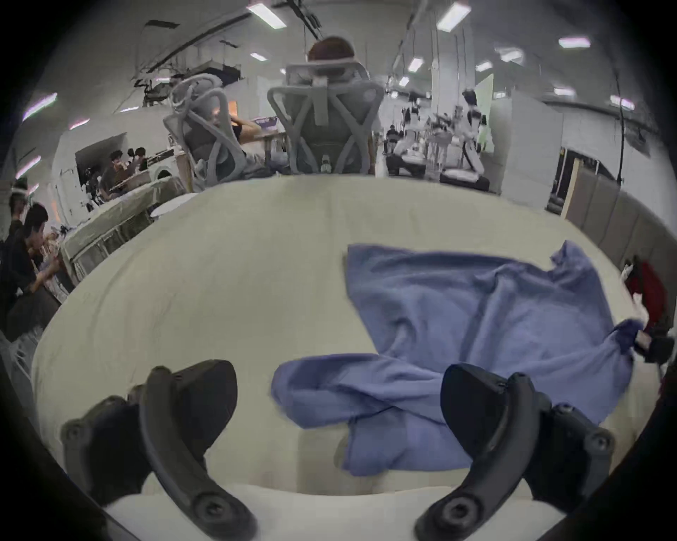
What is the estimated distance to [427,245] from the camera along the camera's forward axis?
13.24 inches

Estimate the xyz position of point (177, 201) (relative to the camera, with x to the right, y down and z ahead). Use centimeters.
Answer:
(-88.6, -37.8, 82.1)

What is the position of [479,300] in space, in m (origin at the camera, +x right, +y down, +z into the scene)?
(0.177, 0.037, 0.213)

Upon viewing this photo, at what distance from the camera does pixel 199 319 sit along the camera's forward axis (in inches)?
8.07

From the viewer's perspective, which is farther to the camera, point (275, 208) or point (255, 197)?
point (255, 197)

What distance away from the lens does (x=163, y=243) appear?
374 millimetres

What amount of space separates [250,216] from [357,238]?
0.279 meters

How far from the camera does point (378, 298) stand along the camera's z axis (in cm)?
22.8

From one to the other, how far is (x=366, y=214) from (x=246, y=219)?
0.285 meters

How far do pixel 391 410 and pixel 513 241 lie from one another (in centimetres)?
49.4

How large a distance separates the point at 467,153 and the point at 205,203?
296.5 centimetres

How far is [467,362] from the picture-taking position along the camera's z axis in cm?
15.8

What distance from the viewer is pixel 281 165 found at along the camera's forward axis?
1.304 m

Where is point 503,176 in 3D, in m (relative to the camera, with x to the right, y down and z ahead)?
(2.348, -1.360, 2.029)

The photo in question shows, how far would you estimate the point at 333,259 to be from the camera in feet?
0.991

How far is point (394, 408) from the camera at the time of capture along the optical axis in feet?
0.445

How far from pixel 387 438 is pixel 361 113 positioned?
0.982m

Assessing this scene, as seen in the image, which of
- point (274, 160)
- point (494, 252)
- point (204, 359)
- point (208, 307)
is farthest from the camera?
point (274, 160)

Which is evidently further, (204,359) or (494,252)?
(494,252)

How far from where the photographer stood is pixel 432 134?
8.881 ft

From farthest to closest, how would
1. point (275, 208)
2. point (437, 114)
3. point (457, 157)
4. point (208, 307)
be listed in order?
point (457, 157)
point (437, 114)
point (275, 208)
point (208, 307)

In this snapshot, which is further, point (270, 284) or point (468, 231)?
point (468, 231)

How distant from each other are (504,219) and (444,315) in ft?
1.732
